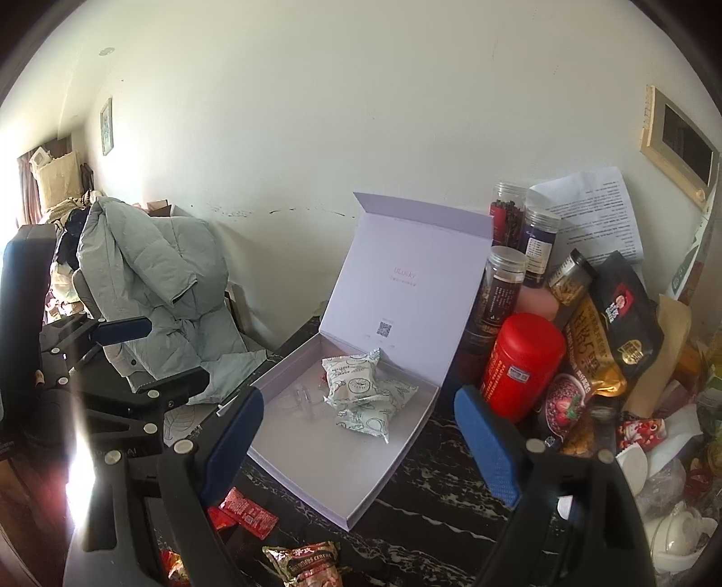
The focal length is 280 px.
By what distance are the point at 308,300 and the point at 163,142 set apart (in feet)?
3.026

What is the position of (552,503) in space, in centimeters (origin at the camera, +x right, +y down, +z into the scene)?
(5.1, 5.0, 4.6)

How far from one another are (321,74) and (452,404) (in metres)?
0.694

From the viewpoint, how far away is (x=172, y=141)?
2.383ft

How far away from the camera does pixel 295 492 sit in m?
0.283

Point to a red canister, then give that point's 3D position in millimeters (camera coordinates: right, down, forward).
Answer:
(520, 366), at (207, 69, 306)

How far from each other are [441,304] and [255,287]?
2.234ft

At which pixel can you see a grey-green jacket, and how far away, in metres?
(153,289), 0.629 metres

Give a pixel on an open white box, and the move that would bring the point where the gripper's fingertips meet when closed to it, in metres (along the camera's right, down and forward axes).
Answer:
(354, 476), offset (-0.007, 0.176, 0.187)

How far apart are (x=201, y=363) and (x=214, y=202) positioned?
0.528 metres

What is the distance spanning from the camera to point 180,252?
2.428 feet

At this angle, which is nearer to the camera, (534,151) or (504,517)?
(504,517)

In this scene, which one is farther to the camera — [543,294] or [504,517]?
[543,294]

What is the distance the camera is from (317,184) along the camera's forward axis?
0.580 metres

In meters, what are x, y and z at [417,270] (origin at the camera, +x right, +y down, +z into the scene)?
(0.089, -0.063, 0.409)

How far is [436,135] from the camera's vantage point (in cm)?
41.0

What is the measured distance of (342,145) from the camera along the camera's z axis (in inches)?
19.83

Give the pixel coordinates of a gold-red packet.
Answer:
[307,561]

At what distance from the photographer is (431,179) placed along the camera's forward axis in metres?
0.460

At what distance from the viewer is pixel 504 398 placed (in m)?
0.343

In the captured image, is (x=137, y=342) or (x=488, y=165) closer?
(x=488, y=165)
